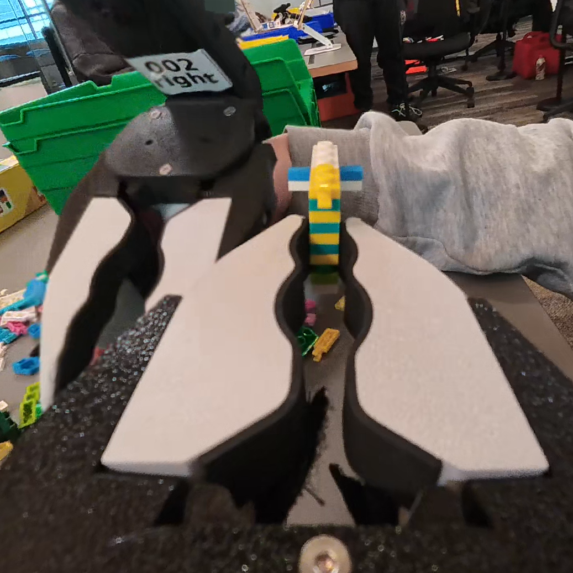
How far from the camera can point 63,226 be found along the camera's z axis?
0.202 metres

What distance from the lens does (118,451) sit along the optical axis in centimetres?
6.9

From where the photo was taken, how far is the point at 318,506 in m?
0.176

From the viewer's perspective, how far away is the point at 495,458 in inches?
2.53

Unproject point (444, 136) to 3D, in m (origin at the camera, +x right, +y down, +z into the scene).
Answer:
(0.107, -0.102, 0.284)

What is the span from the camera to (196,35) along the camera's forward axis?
0.573 feet

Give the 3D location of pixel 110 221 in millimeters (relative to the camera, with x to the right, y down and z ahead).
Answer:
(-74, -29, 195)

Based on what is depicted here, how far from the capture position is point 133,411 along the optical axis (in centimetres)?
7.4

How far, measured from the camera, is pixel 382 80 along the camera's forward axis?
3687 millimetres

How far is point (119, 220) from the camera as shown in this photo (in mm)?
195

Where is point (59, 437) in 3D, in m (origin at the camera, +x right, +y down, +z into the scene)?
(-0.033, 0.022, 0.071)

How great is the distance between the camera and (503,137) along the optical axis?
282 mm
